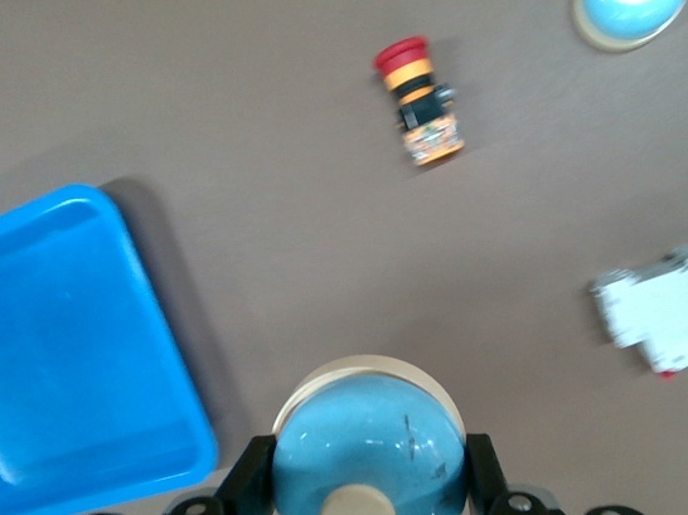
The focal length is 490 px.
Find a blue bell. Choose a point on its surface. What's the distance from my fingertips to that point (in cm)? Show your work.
Where the fingertips would meet: at (369, 455), depth ≈ 16.4 cm
Blue bell: at (621, 10), depth ≈ 28.1 cm
Ahead = object depth - fingertip depth = 28.1 - 16.4 = 11.7 cm
Right of the fingertips ≈ 13.9 cm
Down from the fingertips ≈ -21.5 cm
Straight-line distance = √(ahead² + right² + down²) = √(11.7² + 13.9² + (-21.5)²) = 28.1 cm
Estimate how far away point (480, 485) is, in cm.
12.4
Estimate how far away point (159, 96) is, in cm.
37.9
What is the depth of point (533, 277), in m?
0.352
